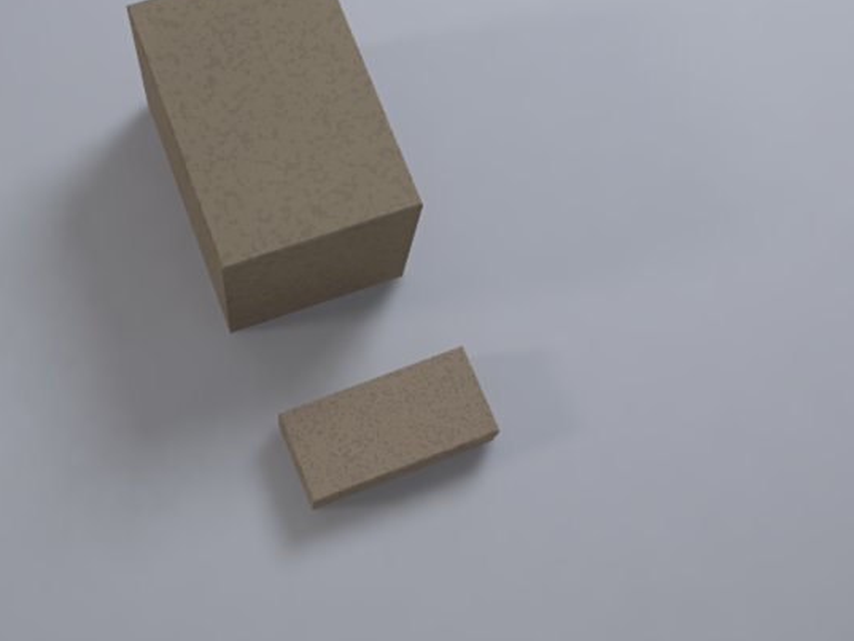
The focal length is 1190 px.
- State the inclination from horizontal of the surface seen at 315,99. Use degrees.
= 0
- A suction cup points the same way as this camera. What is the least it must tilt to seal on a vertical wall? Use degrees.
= 71
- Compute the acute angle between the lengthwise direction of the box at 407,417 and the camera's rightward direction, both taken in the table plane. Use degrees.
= 23
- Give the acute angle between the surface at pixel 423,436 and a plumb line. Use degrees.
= 90
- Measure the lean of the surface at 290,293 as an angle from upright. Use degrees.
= 0
